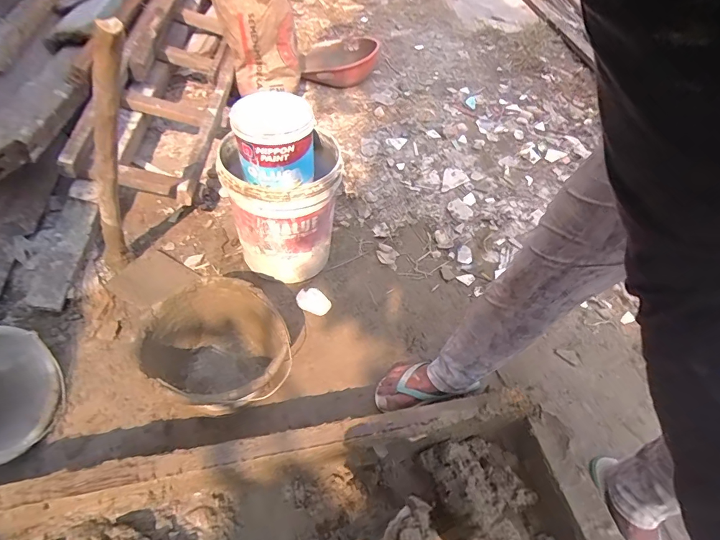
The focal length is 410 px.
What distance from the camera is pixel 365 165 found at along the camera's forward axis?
63.40 inches

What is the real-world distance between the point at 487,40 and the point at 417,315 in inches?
79.08

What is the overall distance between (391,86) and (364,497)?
1818mm

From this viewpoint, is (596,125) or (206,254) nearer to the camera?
(206,254)

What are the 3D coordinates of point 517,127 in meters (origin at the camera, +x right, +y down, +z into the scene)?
(0.718, -0.648, 1.874)

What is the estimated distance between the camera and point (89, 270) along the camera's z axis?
1166mm

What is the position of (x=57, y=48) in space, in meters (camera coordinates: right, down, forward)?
(-1.036, -0.758, 1.407)

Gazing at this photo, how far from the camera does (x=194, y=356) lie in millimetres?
1004

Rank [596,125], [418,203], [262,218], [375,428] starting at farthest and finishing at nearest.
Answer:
[596,125], [418,203], [262,218], [375,428]

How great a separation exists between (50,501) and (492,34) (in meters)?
2.852

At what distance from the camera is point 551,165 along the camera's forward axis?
169.1 centimetres

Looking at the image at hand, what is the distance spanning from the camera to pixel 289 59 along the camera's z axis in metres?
1.636

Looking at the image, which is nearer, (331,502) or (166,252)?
(331,502)

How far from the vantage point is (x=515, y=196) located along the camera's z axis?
5.090 ft

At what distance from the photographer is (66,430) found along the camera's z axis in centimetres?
91.1

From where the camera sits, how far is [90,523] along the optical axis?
0.723m

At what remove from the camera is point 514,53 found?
90.77 inches

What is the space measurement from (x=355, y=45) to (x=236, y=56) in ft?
2.874

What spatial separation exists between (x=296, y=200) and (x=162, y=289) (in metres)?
0.501

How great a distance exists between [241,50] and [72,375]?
131.0 centimetres

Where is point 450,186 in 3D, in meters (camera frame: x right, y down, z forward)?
(0.347, -0.318, 1.572)

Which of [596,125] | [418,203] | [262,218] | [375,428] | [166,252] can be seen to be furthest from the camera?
[596,125]

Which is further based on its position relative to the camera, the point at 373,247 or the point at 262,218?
the point at 373,247
